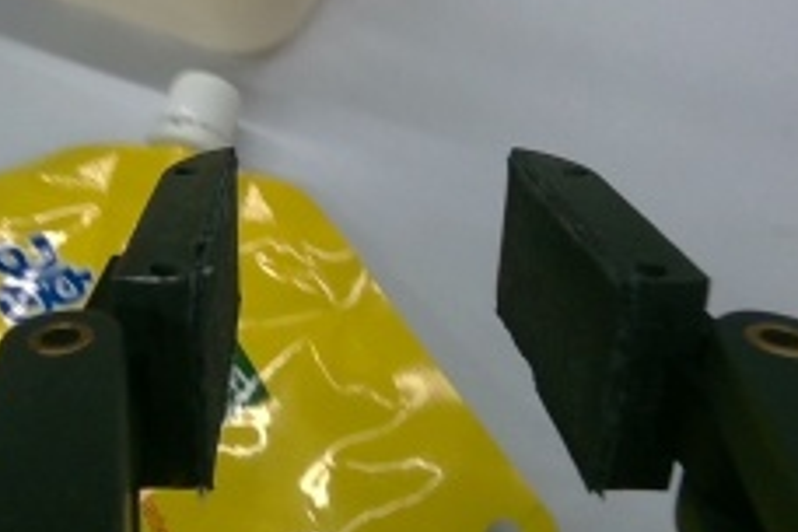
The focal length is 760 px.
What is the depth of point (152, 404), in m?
0.07
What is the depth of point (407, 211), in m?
0.20
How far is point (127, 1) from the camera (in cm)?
21.5
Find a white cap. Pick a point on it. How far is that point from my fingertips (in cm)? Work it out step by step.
Where the fingertips would meet: pixel (366, 218), depth ≈ 11.2 cm
White cap: pixel (197, 120), depth ≈ 19.4 cm
Ahead = object depth − fingertip depth = 19.4 − 11.2 = 8.2 cm
Right of the fingertips ≈ -3.6 cm
Down from the fingertips ≈ -1.9 cm
Distance = √(ahead² + right² + down²) = √(8.2² + (-3.6)² + (-1.9)²) = 9.2 cm
